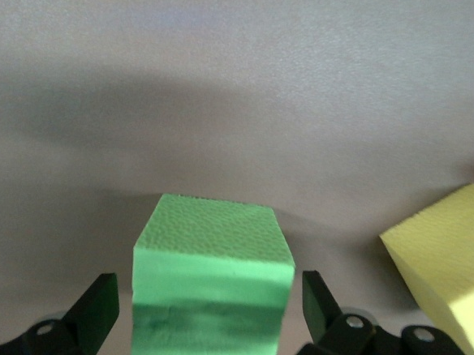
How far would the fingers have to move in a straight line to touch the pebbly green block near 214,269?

0.053 m

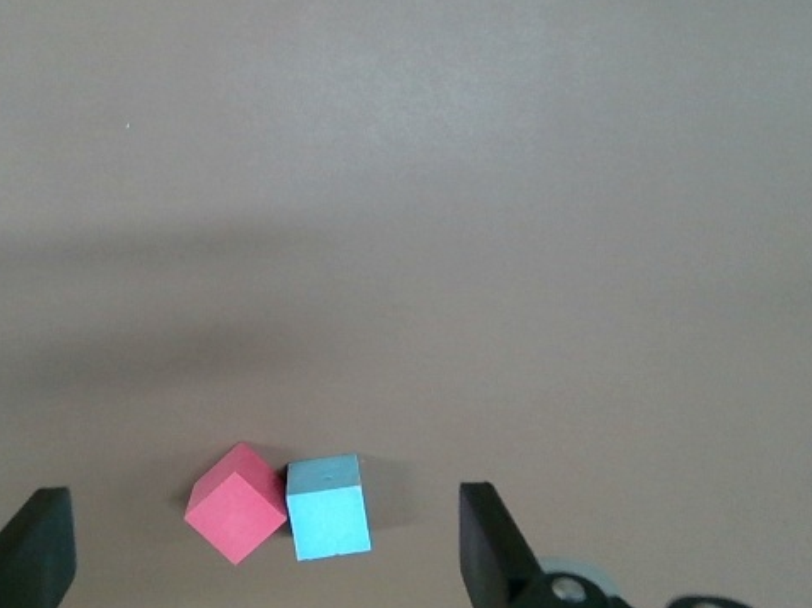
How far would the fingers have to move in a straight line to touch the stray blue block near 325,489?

0.392 m

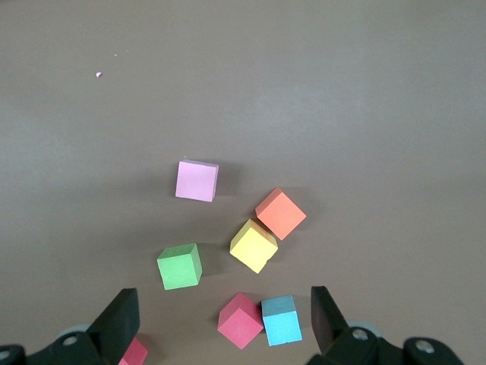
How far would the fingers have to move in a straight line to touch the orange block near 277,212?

0.337 m

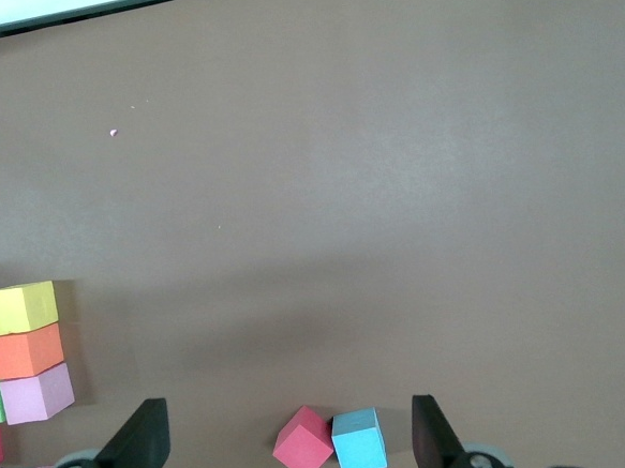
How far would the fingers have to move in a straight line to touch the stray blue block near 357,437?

0.434 m

